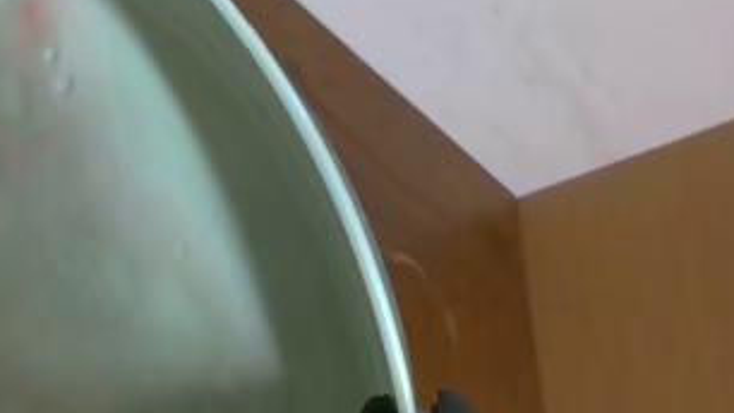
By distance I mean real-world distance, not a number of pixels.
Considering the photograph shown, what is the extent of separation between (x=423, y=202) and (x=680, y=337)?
27.8cm

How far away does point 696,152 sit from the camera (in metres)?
0.803

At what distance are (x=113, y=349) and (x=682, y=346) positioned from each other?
706 mm

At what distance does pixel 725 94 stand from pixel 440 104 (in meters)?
0.291

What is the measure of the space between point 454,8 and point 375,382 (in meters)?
0.604

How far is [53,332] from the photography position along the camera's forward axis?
0.123 m

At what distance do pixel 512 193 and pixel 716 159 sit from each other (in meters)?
0.228

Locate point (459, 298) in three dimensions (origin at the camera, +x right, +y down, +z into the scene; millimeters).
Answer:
(85, 84, 714)

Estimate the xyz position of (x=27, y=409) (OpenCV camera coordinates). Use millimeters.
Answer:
(-54, 32, 127)

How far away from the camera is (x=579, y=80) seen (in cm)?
74.8

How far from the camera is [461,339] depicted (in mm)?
694

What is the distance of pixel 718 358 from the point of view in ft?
2.319

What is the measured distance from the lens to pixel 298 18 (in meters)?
0.651

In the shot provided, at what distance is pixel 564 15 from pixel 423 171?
0.634ft

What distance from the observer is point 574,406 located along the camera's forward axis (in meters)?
0.770

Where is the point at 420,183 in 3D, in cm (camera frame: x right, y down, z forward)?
(5.1, -2.2, 72.7)

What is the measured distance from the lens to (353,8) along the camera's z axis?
666 millimetres

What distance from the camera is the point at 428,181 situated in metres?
0.743
